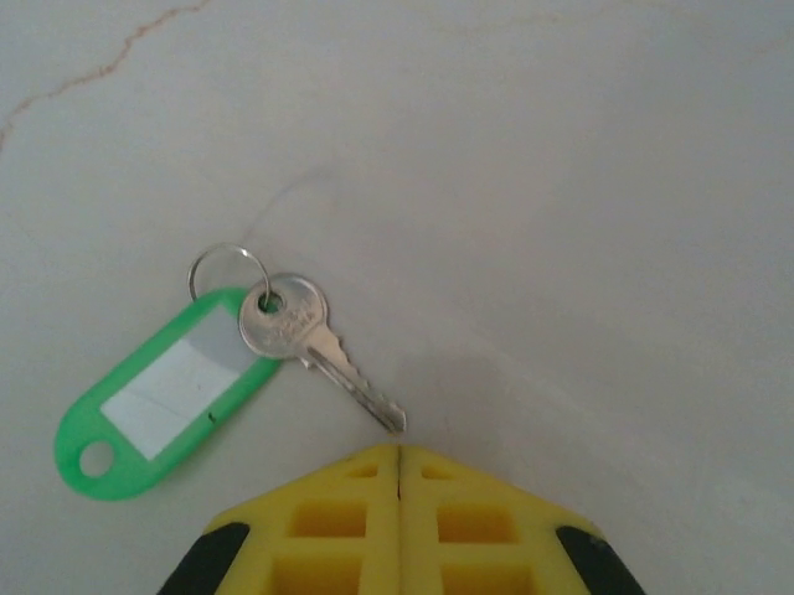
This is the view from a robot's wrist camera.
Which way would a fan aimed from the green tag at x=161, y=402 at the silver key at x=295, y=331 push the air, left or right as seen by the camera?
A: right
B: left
A
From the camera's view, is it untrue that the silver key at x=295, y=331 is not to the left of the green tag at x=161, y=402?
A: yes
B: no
B
